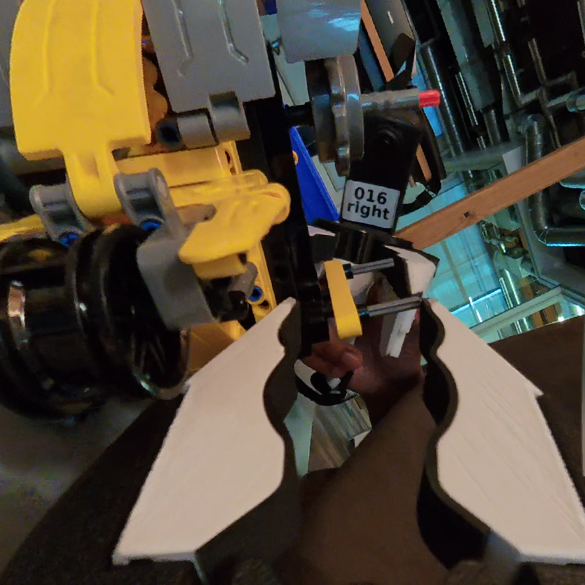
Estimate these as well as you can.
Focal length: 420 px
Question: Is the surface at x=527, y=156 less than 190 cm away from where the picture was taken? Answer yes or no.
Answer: No.

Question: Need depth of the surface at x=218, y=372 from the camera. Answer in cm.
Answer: 10 cm.

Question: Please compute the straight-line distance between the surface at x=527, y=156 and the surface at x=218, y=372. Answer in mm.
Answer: 4670 mm.

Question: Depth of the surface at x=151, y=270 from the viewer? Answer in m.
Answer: 0.09 m.

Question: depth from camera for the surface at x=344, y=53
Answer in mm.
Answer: 121 mm.

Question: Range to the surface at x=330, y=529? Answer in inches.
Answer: 10 in.

